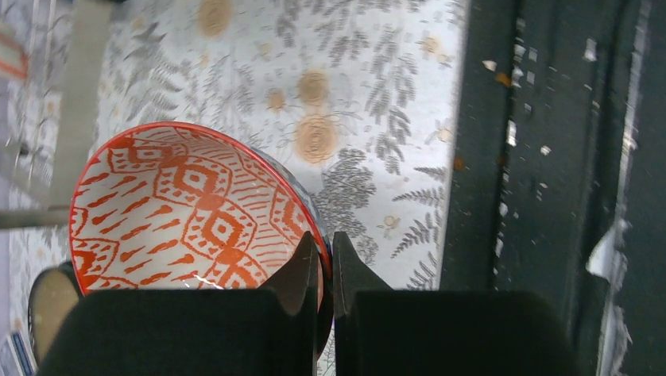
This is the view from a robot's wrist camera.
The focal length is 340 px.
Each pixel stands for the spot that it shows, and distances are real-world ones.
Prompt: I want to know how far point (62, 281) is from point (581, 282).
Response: Around 43.5 centimetres.

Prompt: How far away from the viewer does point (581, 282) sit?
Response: Around 19.8 centimetres.

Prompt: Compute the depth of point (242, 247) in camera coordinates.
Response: Around 17.5 centimetres.

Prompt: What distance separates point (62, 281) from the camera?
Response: Around 33.2 centimetres.

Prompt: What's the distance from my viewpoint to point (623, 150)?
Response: Around 18.7 centimetres.

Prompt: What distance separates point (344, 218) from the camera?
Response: Around 27.3 centimetres.

